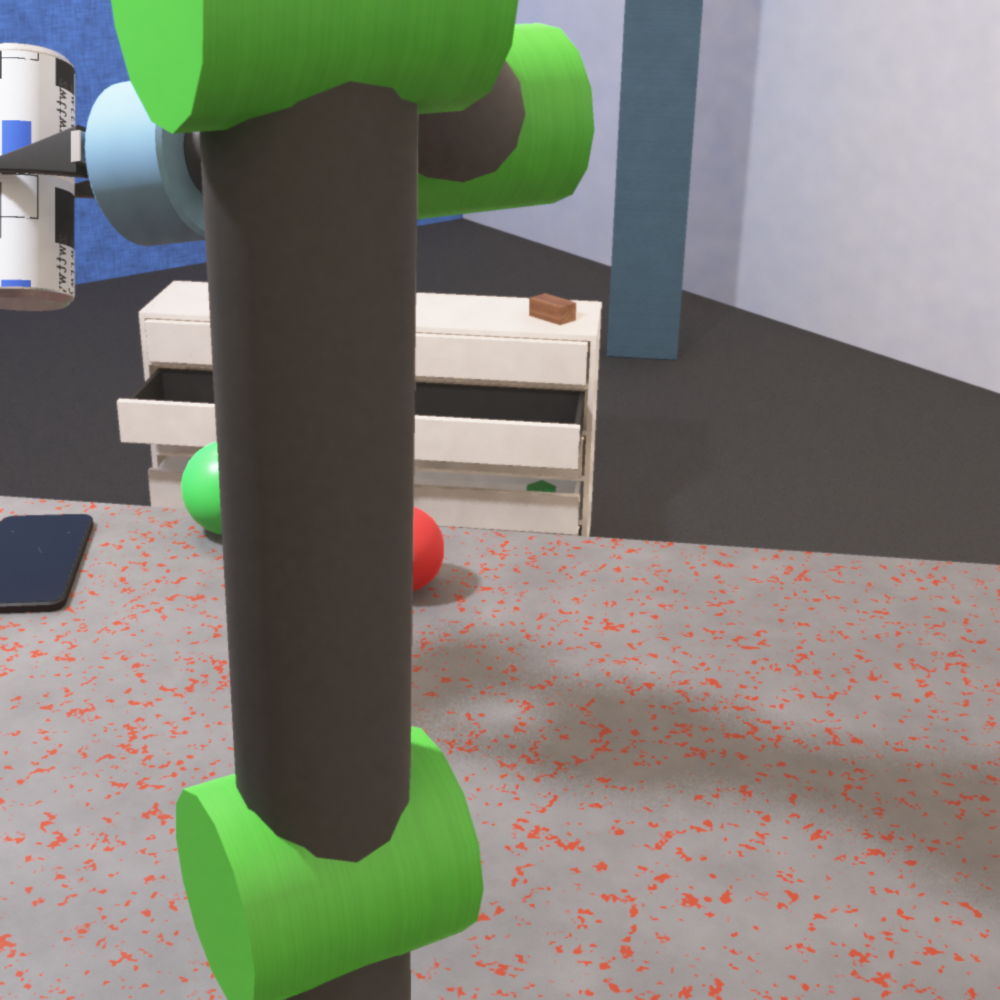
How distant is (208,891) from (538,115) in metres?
0.36

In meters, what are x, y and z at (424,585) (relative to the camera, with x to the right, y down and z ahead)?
(-0.054, 0.062, 1.038)

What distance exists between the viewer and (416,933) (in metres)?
0.53

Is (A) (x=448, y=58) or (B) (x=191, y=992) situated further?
(B) (x=191, y=992)

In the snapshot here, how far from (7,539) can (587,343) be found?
1.45 metres

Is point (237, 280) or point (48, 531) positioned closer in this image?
point (237, 280)

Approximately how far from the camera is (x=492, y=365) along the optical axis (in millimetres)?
2448

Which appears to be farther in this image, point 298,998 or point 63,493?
point 63,493

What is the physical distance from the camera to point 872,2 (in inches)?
137.07

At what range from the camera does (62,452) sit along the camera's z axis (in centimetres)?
304.2

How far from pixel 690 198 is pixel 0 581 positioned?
3.34 meters

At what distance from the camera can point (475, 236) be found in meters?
4.75

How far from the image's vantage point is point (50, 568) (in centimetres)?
105.4

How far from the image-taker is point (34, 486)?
9.458ft

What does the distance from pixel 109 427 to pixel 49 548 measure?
216.4 cm

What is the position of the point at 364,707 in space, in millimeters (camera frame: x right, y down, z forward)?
(-46, 70, 486)

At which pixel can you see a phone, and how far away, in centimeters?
(40, 560), 106.6 centimeters

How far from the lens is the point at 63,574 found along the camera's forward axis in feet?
3.43
